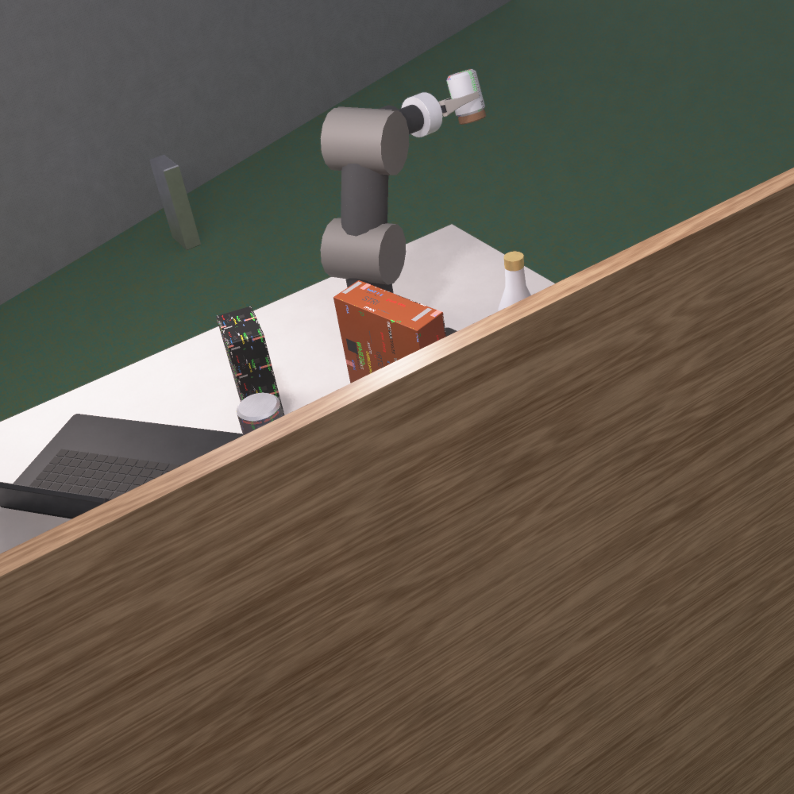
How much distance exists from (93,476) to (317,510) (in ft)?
3.133

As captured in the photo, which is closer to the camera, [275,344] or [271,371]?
[271,371]

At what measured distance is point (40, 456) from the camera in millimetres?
1660

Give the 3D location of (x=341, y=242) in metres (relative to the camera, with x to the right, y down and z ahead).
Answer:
(-0.095, -0.261, 1.715)

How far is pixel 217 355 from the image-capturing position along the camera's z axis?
1.852m

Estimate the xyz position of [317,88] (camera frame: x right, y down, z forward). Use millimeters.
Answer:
(-393, -1534, 5036)

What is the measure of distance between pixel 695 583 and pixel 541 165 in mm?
3423

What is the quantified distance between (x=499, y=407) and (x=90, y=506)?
29.31 inches

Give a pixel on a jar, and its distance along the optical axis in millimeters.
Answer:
(464, 88), 1997 millimeters

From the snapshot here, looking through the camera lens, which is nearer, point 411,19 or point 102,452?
point 102,452

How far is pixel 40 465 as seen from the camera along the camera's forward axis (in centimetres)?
164.2

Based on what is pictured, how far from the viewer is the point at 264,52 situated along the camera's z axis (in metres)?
4.688

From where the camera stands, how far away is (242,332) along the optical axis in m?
1.574

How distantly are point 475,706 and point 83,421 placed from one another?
992mm

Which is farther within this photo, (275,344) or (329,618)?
(275,344)

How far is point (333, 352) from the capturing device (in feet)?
5.932

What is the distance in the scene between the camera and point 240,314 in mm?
1618

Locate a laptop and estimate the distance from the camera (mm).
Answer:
[103, 463], 1625 mm

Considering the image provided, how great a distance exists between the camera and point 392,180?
4387 mm
